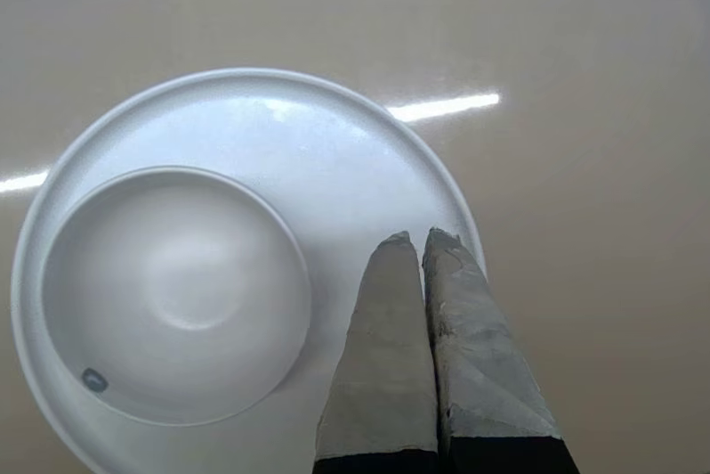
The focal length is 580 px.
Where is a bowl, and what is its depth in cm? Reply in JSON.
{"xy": [174, 296], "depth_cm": 31.3}
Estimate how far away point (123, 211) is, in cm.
27.8
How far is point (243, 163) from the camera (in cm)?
31.1
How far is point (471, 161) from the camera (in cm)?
33.7
